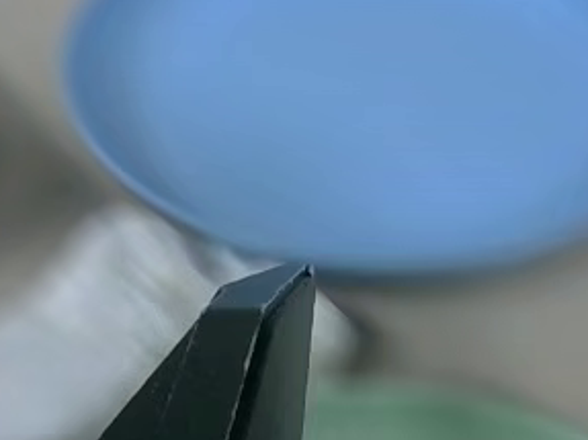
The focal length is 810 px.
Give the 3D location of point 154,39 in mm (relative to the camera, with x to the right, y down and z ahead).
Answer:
(-45, -59, 270)

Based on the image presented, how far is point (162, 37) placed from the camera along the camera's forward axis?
27.2 centimetres

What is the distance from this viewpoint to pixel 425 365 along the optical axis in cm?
19.3

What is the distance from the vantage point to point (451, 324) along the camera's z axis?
204mm

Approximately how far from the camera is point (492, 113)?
0.262 meters

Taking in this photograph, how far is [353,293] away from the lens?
8.35 inches

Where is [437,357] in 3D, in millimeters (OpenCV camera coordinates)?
(35, 34, 196)

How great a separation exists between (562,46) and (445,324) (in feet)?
0.435

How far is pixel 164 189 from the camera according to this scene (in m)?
0.223

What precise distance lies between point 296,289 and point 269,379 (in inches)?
0.66

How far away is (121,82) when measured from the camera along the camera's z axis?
0.251 metres

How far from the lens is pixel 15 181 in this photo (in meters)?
0.240

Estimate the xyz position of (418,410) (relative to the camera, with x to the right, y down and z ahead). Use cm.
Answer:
(2.7, 4.1, 17.4)

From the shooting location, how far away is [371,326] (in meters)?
0.204
